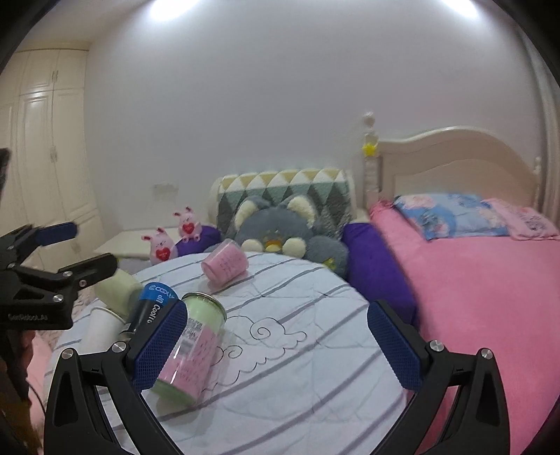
What's the range from the camera to the surface at [376, 231]? Report lengths in inches.
Answer:
about 33.8in
For the surface at [166, 131] and the surface at [330, 83], which is farther from the camera?
Answer:
the surface at [166, 131]
Depth-wise, how much farther is the surface at [426, 181] than the surface at [231, 317]? Report lengths in inches.
Answer:
about 26.6in
What's the camera's distance to the surface at [238, 191]? Report lengths in inches.
Answer:
about 41.6in
Judging from the image, how far is the surface at [231, 317] from the surface at [238, 191]? Report lengths in inches.
Answer:
about 33.4in
Tell me how far into the scene the surface at [116, 100] sits, measured from the camera. Report lengths in inches.
Answer:
about 41.0in
How far is the surface at [376, 231] located from the surface at [330, 83]? Report lengths in inches.
Answer:
about 30.9in
